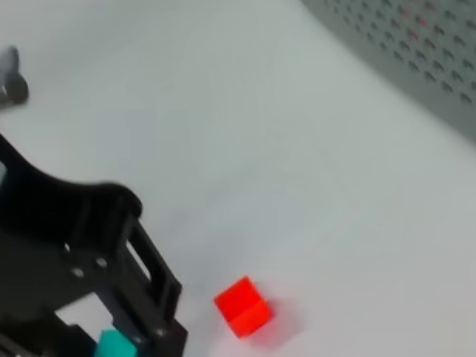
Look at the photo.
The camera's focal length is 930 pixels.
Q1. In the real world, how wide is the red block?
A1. around 0.015 m

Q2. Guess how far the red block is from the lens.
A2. around 0.330 m

